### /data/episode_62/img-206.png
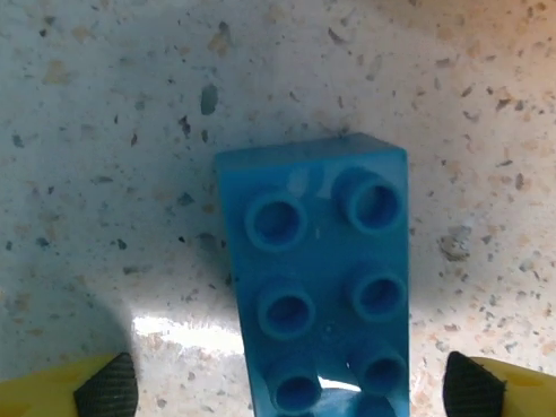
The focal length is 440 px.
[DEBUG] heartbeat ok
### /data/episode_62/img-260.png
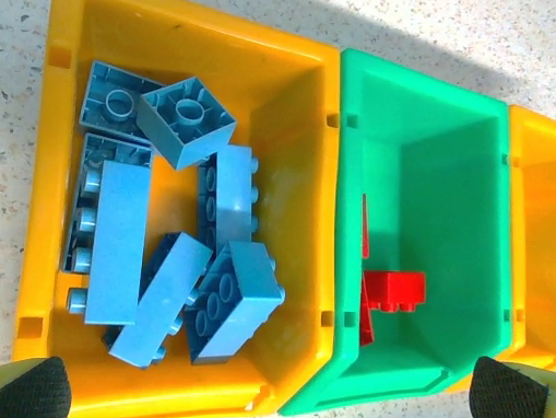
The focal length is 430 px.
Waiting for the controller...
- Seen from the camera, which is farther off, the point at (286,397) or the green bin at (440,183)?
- The green bin at (440,183).
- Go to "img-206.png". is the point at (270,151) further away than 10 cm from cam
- No.
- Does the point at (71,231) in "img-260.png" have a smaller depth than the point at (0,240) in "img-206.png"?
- No.
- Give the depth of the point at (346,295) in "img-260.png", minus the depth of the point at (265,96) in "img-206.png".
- 10.0 cm.
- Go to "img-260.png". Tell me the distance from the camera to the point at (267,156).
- 23.2 cm.
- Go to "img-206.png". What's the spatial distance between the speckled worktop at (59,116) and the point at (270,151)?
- 3.8 cm.
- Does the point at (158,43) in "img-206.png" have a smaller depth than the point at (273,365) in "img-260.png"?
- Yes.
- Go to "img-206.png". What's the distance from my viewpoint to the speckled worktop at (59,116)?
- 7.9 cm.
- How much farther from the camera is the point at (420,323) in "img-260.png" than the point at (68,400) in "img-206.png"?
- 21.0 cm.
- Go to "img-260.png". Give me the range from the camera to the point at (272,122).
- 23.0 cm.
